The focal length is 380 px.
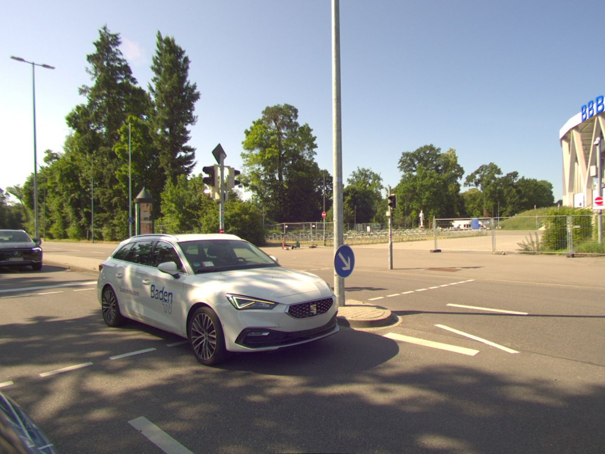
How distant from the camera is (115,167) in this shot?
49985 mm

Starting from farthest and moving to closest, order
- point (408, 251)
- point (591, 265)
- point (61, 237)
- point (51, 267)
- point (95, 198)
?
1. point (61, 237)
2. point (95, 198)
3. point (408, 251)
4. point (51, 267)
5. point (591, 265)

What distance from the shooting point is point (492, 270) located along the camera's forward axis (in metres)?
14.3

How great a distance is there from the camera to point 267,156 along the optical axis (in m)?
57.3

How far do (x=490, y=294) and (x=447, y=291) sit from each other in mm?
987

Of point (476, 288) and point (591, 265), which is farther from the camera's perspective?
point (591, 265)

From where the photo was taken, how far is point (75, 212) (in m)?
62.2

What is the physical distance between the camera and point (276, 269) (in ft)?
17.8

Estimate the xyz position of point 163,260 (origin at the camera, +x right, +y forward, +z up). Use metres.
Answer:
(-1.86, 5.13, -0.44)

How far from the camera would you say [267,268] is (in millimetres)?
5317

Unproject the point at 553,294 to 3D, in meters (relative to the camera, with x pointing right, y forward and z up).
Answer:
(6.14, 9.04, -1.60)

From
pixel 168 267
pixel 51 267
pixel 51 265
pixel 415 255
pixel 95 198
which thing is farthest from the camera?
pixel 95 198

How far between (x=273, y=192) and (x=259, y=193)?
4.12 m

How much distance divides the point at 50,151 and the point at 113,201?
136ft

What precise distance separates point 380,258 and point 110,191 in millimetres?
46713

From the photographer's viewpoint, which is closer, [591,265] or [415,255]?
[591,265]

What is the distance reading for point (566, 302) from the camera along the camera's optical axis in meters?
7.94

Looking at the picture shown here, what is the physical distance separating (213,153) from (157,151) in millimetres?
42929

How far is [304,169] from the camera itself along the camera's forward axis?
60.7 metres

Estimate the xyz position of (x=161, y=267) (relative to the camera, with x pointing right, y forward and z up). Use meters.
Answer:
(-1.89, 5.14, -0.53)

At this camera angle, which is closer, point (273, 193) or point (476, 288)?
point (476, 288)

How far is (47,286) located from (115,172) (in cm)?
4388

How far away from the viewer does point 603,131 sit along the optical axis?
66476 millimetres
